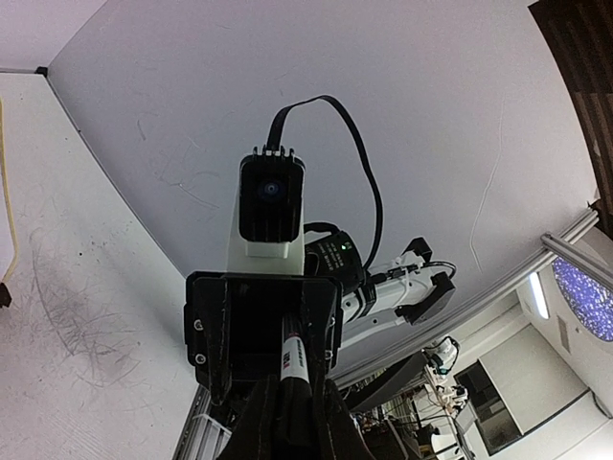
quick q: the spot at (x=415, y=223) under 1000mm from the cam? (Y/N) Y
quick q: the spot at (x=217, y=143) under 300mm from the cam? (Y/N) N
quick q: the spot at (x=428, y=321) under 2000mm from the cam? (Y/N) Y
quick q: the spot at (x=189, y=392) under 200mm from the cam? (Y/N) N
quick q: the spot at (x=566, y=96) under 400mm from the cam? (Y/N) N
quick q: the spot at (x=553, y=297) under 2000mm from the cam? (Y/N) N
Say the depth of the spot at (x=494, y=262). Use millimetres. 657mm
Not the pixel distance, the real one: how far is the spot at (x=566, y=96) from the spot at (x=428, y=321)? Use millimetres. 623mm
